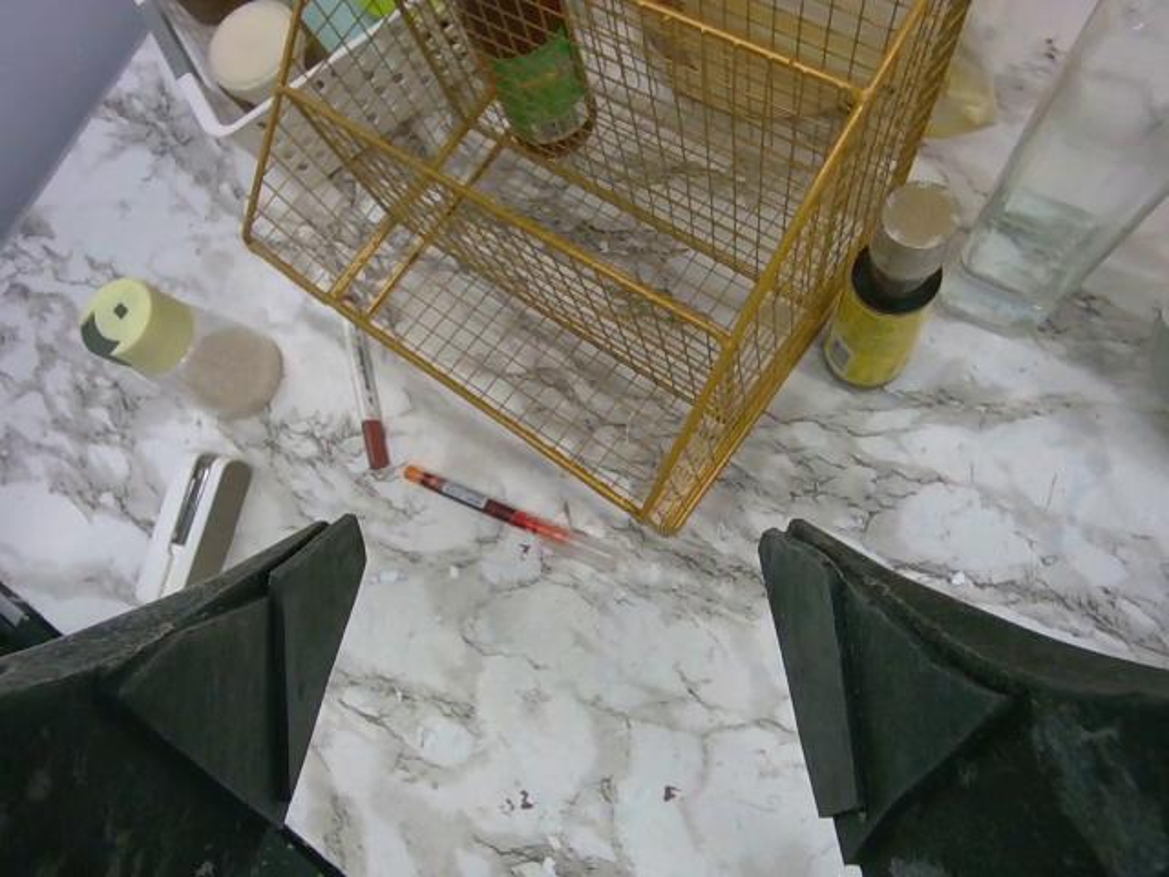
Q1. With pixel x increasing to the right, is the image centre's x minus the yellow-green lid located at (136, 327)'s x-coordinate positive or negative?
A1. Positive

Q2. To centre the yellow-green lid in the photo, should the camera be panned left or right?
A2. Left

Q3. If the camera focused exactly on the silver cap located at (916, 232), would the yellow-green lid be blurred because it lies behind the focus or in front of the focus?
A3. Behind the focus

